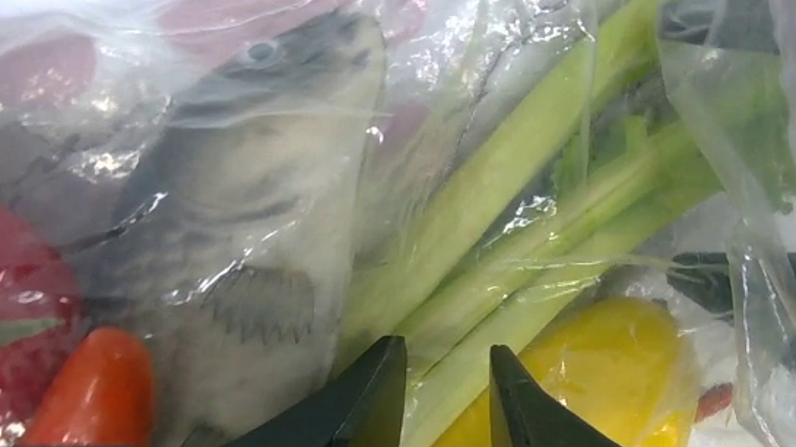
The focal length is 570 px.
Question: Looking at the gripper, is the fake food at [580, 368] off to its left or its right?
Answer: right

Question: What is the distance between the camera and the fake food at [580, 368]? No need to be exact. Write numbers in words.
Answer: seven inches

